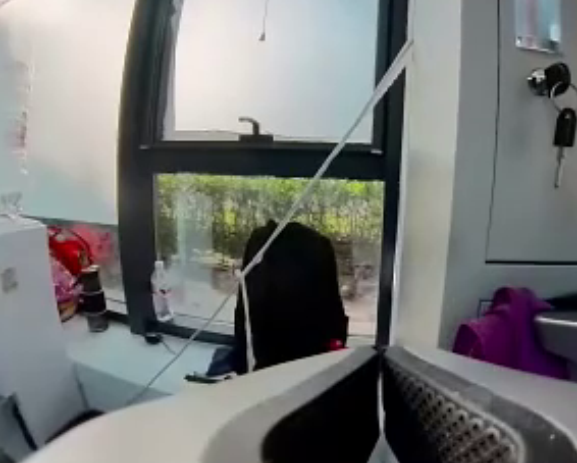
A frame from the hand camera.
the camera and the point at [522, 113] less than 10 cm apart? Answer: No
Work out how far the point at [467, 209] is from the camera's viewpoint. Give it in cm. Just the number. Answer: 19.3
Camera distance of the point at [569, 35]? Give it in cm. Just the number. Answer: 14.1
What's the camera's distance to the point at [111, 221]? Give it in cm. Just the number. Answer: 125.7
